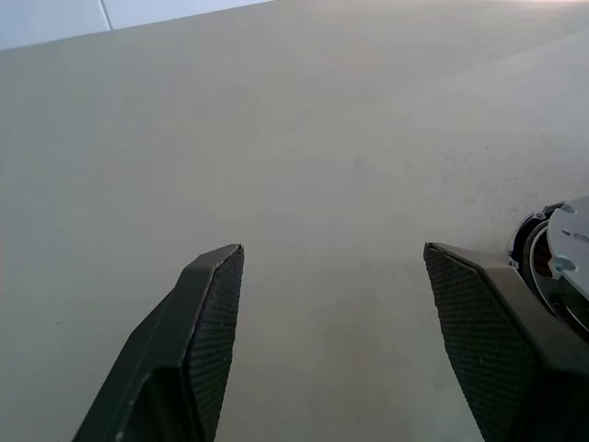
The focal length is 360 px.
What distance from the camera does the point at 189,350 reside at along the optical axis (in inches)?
2.37

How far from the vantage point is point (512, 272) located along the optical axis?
0.242 ft

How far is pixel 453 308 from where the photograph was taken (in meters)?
0.084

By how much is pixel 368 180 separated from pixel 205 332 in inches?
6.66

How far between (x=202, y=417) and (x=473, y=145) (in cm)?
24.2

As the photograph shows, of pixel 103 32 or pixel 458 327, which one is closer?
pixel 458 327

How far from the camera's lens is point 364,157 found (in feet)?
0.770

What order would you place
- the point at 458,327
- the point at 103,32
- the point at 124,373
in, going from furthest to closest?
the point at 103,32
the point at 458,327
the point at 124,373

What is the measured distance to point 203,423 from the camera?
6.4cm

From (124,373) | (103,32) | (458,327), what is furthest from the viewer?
(103,32)

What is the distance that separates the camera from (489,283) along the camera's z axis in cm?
7.0

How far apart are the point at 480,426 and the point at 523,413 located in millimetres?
15

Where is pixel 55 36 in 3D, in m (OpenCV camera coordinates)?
(-0.275, -0.215, 0.411)

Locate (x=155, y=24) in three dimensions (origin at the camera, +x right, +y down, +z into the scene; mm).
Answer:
(-173, -248, 449)

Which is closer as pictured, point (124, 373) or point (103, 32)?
point (124, 373)

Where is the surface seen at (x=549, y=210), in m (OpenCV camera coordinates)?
(0.113, -0.005, 0.159)

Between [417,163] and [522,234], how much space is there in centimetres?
8.5

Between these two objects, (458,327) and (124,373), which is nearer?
(124,373)

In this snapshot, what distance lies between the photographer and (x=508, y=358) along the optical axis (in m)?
0.062

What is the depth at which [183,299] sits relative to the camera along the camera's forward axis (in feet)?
0.225

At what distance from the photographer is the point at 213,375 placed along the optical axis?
0.070m

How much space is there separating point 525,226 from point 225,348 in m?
0.146
